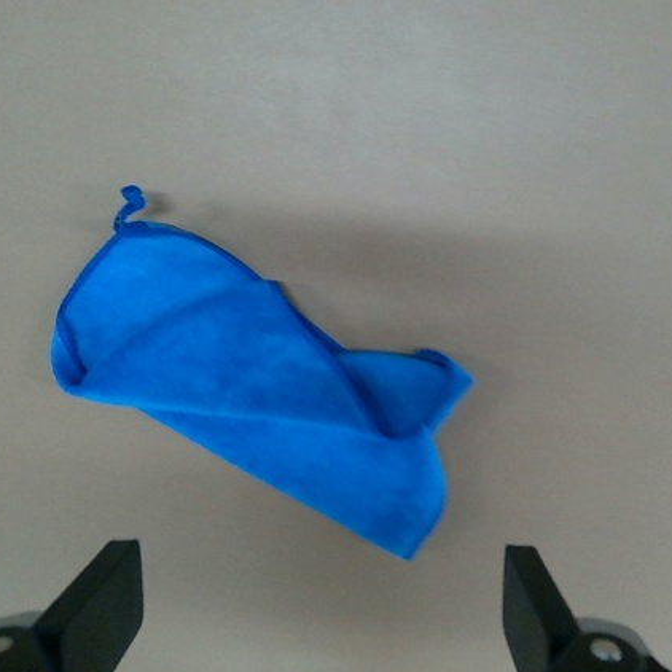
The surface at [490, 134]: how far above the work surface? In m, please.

0.000 m

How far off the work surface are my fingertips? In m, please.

0.250 m

